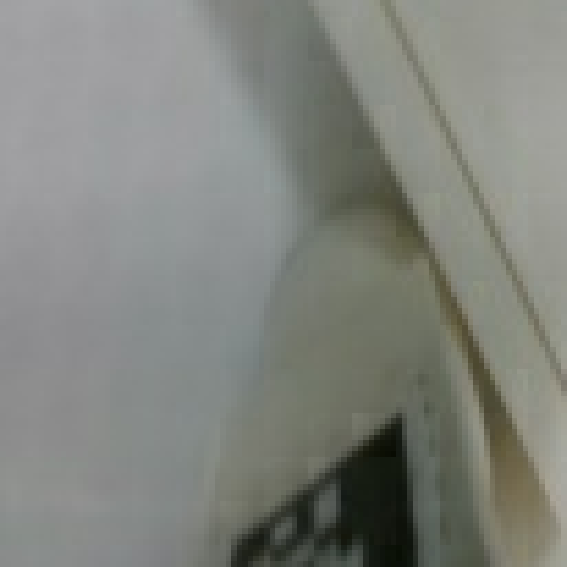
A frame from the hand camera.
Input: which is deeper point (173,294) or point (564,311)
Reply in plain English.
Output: In this photo, of point (173,294) and point (564,311), the more distant one is point (173,294).
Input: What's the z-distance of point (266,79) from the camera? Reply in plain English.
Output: The distance between the lens and point (266,79) is 13.4 centimetres.
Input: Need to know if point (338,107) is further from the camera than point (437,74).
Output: Yes
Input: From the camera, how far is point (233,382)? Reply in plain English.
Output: In this image, the depth of point (233,382) is roughly 14.3 centimetres.
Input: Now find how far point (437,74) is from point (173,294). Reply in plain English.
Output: The straight-line distance between point (173,294) and point (437,74) is 5.2 centimetres.
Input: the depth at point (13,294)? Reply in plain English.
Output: The camera's distance to point (13,294) comes out to 14.2 centimetres.
